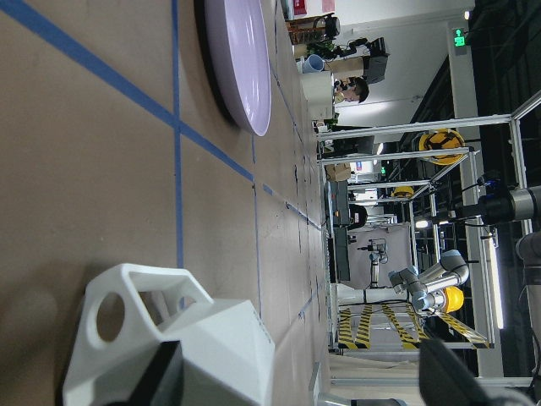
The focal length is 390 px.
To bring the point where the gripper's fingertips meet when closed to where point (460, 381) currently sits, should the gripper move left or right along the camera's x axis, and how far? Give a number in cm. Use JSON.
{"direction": "right", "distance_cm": 4.3}

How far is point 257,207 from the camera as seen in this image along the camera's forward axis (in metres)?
0.515

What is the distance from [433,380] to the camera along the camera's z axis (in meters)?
0.133

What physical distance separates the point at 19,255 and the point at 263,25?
0.444 meters

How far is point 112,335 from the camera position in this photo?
0.180m

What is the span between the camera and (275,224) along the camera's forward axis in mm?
647

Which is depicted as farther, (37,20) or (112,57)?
(112,57)

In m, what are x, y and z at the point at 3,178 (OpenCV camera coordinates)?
(-0.090, -0.008, 0.130)

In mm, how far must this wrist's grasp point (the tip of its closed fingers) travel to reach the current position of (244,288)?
274

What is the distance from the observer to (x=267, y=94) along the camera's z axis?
50.5 cm

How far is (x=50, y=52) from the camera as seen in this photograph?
0.510 ft

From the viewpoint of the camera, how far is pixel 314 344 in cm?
121.3

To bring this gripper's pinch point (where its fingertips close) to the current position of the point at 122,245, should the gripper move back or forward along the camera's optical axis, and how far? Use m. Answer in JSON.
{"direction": "forward", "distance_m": 0.037}

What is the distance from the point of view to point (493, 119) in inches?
70.87

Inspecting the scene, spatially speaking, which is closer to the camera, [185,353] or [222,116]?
[185,353]

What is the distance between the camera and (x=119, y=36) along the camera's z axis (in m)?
0.208

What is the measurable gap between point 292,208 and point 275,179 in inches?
8.21

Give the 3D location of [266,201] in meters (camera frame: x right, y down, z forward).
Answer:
(-0.011, -0.001, 0.585)

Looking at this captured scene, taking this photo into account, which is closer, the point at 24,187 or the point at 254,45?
the point at 24,187

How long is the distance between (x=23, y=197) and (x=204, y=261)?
0.597 feet

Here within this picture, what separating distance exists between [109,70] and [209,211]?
15.4 centimetres

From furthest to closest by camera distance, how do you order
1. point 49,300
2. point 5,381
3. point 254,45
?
1. point 254,45
2. point 49,300
3. point 5,381

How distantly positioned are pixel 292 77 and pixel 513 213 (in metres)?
0.656

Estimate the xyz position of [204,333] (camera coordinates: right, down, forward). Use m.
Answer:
(-0.029, 0.056, 0.166)

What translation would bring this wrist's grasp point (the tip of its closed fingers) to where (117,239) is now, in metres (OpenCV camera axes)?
(-0.089, -0.040, 0.033)

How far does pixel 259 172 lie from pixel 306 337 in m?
0.590

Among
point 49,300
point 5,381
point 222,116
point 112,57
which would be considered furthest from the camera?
point 222,116
